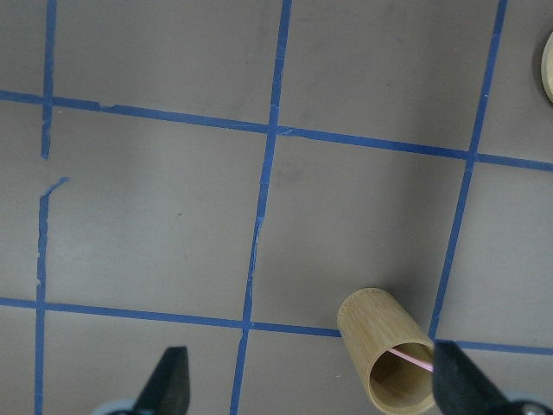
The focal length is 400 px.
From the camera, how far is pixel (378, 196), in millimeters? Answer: About 471 millimeters from the camera.
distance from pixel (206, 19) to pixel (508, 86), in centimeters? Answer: Looks like 34.6 centimeters.
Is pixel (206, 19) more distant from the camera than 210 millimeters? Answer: yes
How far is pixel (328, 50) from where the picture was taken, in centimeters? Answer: About 43.7 centimeters from the camera.
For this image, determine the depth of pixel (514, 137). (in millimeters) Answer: 467 millimeters from the camera.
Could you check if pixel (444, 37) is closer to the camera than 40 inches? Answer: yes
